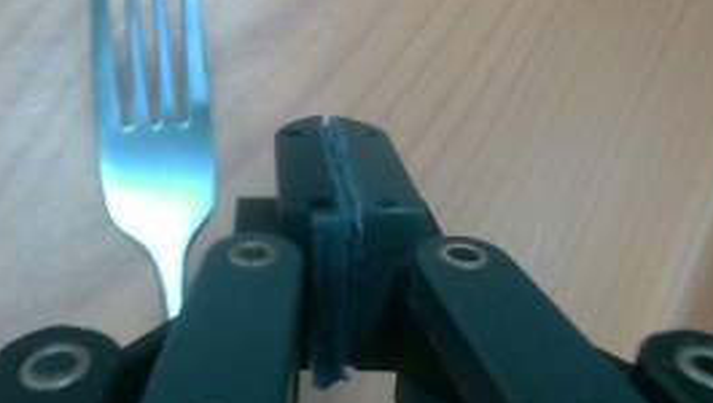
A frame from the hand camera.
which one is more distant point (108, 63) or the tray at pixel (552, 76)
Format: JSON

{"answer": "tray at pixel (552, 76)"}

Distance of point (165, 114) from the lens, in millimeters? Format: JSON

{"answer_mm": 123}

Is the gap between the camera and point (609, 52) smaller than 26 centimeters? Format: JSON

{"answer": true}

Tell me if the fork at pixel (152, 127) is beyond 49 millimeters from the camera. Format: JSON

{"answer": true}

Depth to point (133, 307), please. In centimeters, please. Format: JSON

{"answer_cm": 11.2}

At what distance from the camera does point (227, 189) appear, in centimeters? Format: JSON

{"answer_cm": 12.4}

